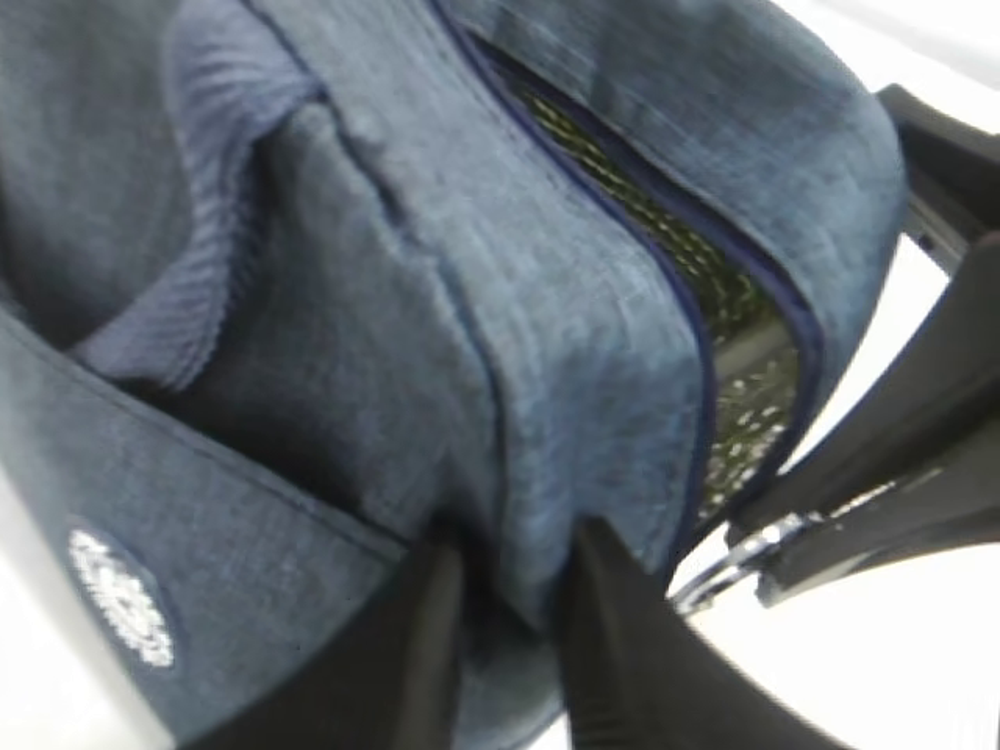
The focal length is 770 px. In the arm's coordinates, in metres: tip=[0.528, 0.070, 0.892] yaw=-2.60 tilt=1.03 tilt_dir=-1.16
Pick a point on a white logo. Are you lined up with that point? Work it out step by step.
White logo: pixel (117, 594)
Going straight down, the gripper lands at: (517, 575)
Error right in the picture ≈ -0.070 m
Error up in the picture ≈ 0.011 m (as if seen from straight overhead; perspective puts the point's pixel below the landing spot)
Picture right, in the arm's axes = (cos(yaw), sin(yaw)) = (cos(-2.60), sin(-2.60)) = (-0.857, -0.516)
Picture up, in the arm's axes = (-sin(yaw), cos(yaw)) = (0.516, -0.857)
Move = error right × picture right + error up × picture up = -0.070 × (-0.857, -0.516) + 0.011 × (0.516, -0.857) = (0.066, 0.027) m
Target = tip + move = (0.528, 0.070) + (0.066, 0.027) = (0.594, 0.097) m
Distance to move = √(0.066² + 0.027²) = 0.071 m
Lined up (within 0.02 m)? 0.071 ≥ 0.02, so no
